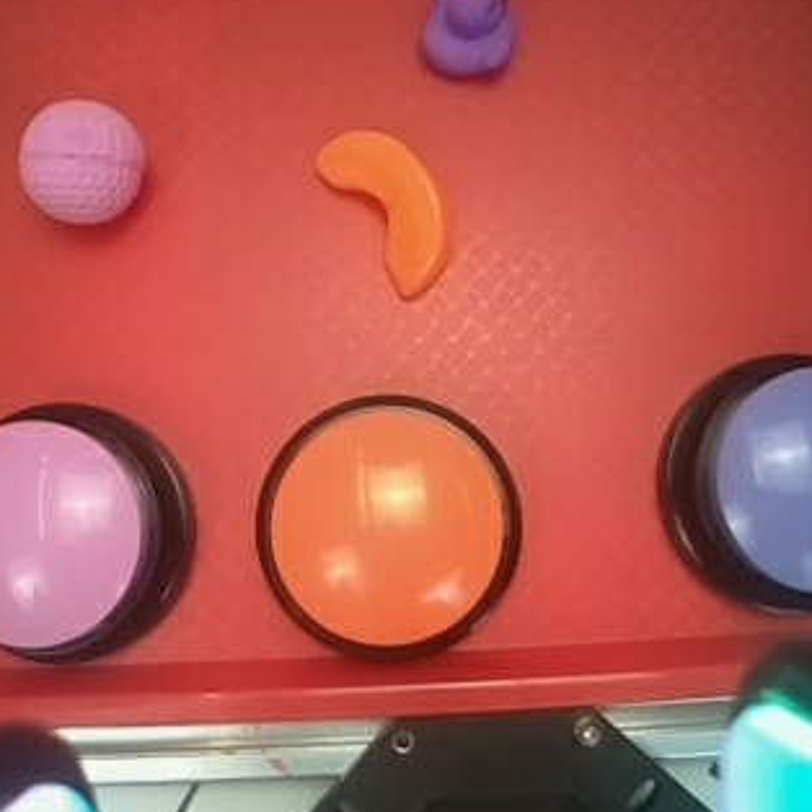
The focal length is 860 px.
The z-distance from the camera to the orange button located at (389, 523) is 10.0 inches.
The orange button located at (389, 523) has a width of 3.2 inches.
